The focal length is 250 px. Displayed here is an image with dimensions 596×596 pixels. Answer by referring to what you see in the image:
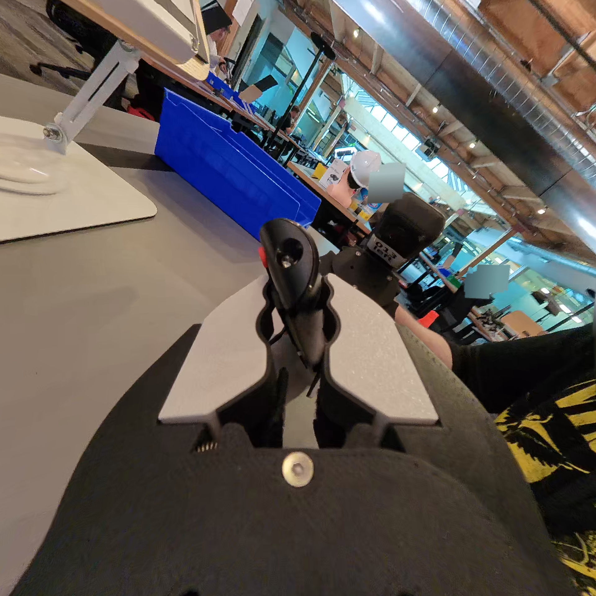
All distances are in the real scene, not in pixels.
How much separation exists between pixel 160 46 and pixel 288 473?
0.329 m

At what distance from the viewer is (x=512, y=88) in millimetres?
2779

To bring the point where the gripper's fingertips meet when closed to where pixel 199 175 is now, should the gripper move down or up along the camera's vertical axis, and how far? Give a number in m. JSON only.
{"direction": "up", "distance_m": 0.205}

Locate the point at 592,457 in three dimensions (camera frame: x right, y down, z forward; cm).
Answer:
(27.7, 15.0, 23.5)

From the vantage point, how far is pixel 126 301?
0.208m

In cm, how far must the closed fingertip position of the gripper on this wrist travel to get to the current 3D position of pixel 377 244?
12.8

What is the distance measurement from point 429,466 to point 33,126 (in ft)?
1.533

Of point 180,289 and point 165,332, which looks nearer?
point 165,332

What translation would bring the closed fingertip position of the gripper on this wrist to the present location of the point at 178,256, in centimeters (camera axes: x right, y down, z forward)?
(-14.0, -3.8, 14.8)

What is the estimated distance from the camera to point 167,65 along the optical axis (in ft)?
0.796

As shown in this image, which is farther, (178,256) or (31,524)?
(178,256)

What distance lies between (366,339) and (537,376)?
417 millimetres

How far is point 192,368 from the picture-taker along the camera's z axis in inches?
2.94

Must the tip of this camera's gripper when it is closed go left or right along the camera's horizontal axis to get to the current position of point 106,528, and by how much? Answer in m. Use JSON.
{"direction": "left", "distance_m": 0.033}

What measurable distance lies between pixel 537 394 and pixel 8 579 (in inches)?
18.35

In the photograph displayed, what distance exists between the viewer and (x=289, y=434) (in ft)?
0.699

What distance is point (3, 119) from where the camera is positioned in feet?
0.871

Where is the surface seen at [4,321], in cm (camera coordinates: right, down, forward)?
(-17.4, 1.4, 14.9)

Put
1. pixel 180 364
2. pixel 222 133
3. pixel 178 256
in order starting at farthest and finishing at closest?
pixel 222 133 → pixel 178 256 → pixel 180 364

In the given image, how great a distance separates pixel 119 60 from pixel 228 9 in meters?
4.689

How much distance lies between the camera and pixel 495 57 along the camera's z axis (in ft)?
8.816

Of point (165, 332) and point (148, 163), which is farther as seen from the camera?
point (148, 163)

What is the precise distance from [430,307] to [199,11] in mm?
4545

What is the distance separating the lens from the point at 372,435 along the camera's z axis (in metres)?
0.058

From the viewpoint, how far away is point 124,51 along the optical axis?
8.86 inches

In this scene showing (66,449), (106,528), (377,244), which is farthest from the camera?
(377,244)

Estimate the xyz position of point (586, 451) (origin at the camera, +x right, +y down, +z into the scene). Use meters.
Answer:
(0.278, 0.148, 0.241)
